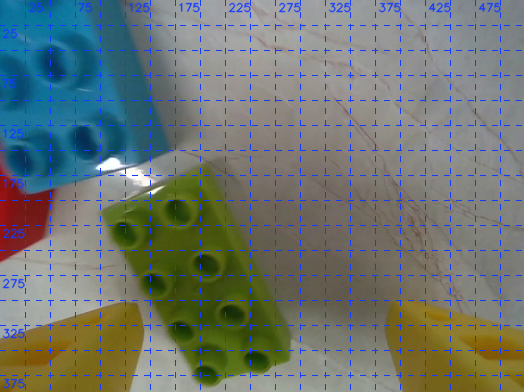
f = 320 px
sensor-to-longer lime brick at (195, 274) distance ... 86 mm
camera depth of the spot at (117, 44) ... 73 mm
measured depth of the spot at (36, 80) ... 69 mm
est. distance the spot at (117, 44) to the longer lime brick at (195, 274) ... 59 mm
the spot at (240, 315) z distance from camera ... 90 mm
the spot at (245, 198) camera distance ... 92 mm
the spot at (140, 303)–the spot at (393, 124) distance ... 95 mm
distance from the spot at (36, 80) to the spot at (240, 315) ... 76 mm
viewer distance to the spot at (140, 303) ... 107 mm
